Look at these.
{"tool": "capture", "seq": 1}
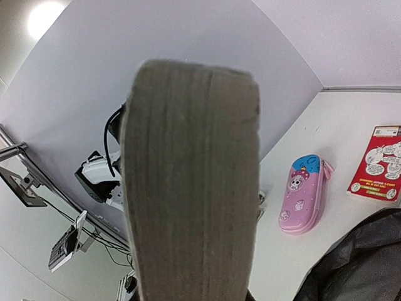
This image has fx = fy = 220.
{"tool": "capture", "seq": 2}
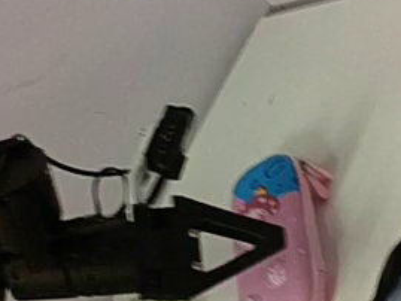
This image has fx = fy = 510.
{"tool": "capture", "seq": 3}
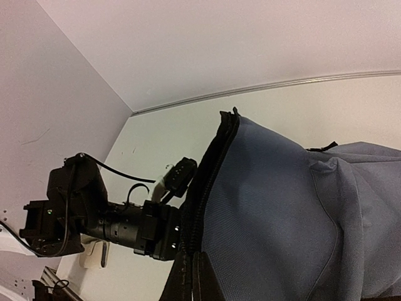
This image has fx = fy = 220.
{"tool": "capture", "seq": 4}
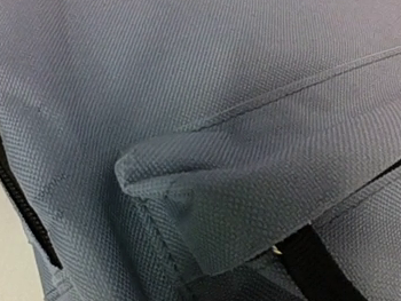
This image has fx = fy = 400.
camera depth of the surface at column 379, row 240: 158 mm
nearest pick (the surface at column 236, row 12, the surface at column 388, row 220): the surface at column 388, row 220
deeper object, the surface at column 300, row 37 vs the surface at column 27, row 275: the surface at column 27, row 275
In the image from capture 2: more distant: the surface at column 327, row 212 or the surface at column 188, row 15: the surface at column 188, row 15
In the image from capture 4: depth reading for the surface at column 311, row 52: 179 mm
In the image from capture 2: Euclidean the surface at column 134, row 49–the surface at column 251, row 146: 256 mm
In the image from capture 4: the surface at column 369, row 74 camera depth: 176 mm
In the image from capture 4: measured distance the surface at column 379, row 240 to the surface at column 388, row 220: 10 mm
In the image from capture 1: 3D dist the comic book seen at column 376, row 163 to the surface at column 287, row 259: 285 mm
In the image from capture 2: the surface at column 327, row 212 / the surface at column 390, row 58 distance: 212 mm
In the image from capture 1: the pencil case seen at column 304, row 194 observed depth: 453 mm
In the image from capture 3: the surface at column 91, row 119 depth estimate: 770 mm
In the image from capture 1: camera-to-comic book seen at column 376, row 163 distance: 350 mm
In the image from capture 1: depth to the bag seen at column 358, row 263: 249 mm
